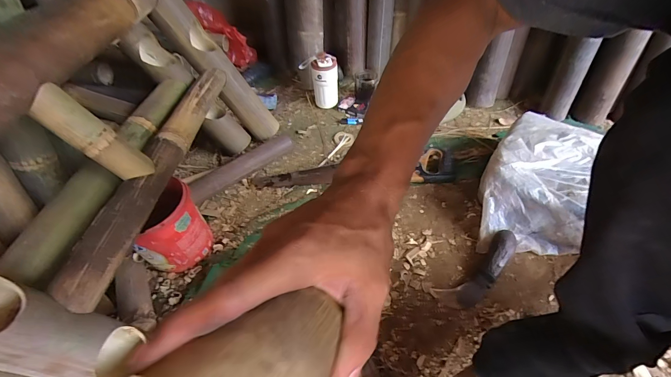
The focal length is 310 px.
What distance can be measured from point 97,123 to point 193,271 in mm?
315

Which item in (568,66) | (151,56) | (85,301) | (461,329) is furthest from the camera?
(568,66)

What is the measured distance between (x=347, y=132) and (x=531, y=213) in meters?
0.52

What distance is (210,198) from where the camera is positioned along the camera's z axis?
76.5 cm

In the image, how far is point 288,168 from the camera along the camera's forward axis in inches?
33.13

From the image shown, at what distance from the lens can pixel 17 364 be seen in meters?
0.34

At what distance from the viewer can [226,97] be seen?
2.563 ft

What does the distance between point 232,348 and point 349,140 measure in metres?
0.81

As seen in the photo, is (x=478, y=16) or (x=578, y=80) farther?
(x=578, y=80)

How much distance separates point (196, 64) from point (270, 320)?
2.406 feet

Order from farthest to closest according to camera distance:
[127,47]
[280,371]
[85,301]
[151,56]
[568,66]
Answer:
[568,66] → [151,56] → [127,47] → [85,301] → [280,371]

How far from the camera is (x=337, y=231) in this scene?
182 millimetres

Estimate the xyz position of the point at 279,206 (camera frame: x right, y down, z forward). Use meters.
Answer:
(-0.131, 0.043, 0.737)

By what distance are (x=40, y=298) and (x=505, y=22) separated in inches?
22.22

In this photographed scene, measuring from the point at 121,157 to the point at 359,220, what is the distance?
46.1 centimetres

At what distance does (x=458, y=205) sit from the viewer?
75.3 centimetres

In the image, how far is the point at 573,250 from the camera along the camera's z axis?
646mm

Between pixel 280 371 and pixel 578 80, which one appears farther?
pixel 578 80

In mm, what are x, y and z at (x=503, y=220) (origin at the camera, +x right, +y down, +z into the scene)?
(357, 68, 666)

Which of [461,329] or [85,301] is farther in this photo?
[461,329]

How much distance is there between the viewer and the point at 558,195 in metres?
0.62

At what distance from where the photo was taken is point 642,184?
0.18 metres

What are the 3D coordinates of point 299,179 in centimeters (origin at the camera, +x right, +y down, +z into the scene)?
(-9.1, -2.3, 78.7)
